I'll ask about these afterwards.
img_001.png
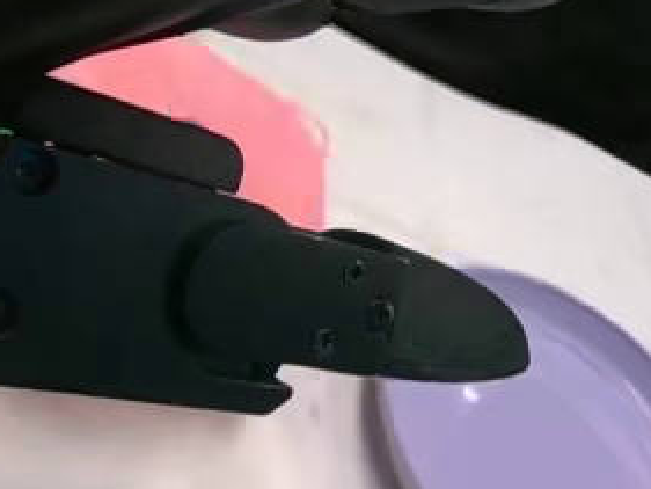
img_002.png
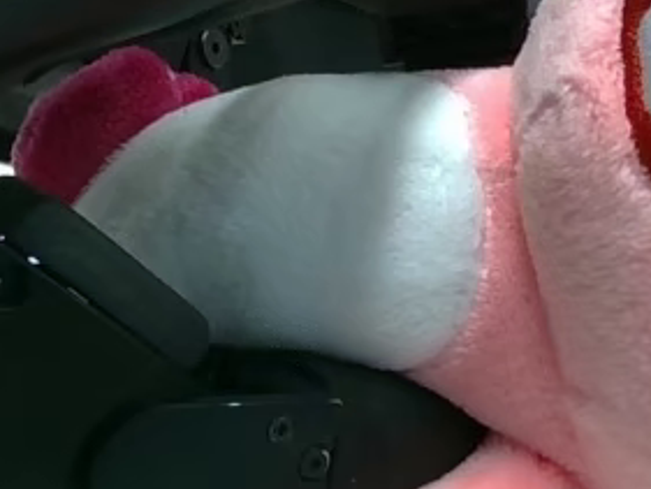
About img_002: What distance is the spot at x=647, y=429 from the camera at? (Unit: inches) The spot at x=647, y=429 sits about 3.2 inches away.
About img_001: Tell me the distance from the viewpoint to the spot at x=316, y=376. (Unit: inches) Looks like 15.2 inches.
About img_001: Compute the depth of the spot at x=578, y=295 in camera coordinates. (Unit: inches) Maybe 21.1 inches.
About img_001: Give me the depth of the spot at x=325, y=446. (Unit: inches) 14.4 inches from the camera.
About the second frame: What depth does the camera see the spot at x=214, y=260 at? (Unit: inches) I'd estimate 3.8 inches.
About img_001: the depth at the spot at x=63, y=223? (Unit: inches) Depth: 3.6 inches.
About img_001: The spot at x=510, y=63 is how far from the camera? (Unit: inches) About 37.3 inches.
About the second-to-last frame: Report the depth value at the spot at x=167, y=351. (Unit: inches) Maybe 3.9 inches.
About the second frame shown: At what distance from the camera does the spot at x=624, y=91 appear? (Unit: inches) Depth: 3.2 inches.
